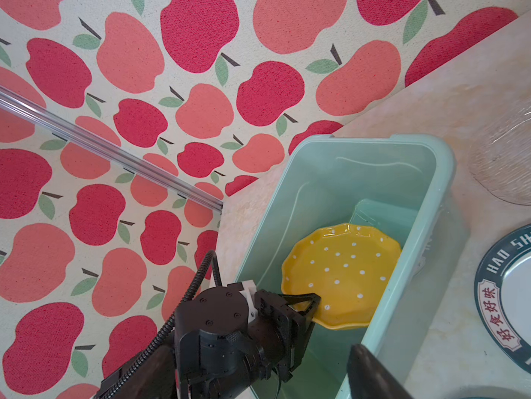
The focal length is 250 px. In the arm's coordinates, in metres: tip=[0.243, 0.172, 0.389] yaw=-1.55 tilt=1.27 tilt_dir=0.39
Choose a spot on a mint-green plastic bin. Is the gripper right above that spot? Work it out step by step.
Mint-green plastic bin: pixel (379, 183)
Spot straight below the gripper: (496, 392)
Offset right in the image ~ -0.016 m
Offset up in the image ~ 0.269 m
Image right, in the arm's axes = (cos(yaw), sin(yaw)) = (cos(-1.55), sin(-1.55)) = (0.021, -1.000)
Image up, in the arm's axes = (-sin(yaw), cos(yaw)) = (1.000, 0.021)
Move = offset right * image right + offset up * image up = -0.016 * (0.021, -1.000) + 0.269 * (1.000, 0.021) = (0.269, 0.022) m
Target = tip + move = (0.243, 0.172) + (0.269, 0.022) = (0.512, 0.194) m
Length of the move = sqrt(0.269**2 + 0.022**2) = 0.270 m
Lined up (within 0.02 m)? 0.270 >= 0.02, so no
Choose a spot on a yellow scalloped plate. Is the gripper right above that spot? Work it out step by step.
Yellow scalloped plate: pixel (339, 263)
Spot straight below the gripper: (496, 392)
Offset right in the image ~ -0.123 m
Offset up in the image ~ 0.176 m
Image right, in the arm's axes = (cos(yaw), sin(yaw)) = (cos(-1.55), sin(-1.55)) = (0.021, -1.000)
Image up, in the arm's axes = (-sin(yaw), cos(yaw)) = (1.000, 0.021)
Move = offset right * image right + offset up * image up = -0.123 * (0.021, -1.000) + 0.176 * (1.000, 0.021) = (0.173, 0.127) m
Target = tip + move = (0.243, 0.172) + (0.173, 0.127) = (0.416, 0.299) m
Length of the move = sqrt(0.173**2 + 0.127**2) = 0.215 m
Lined up (within 0.02 m)? 0.215 >= 0.02, so no
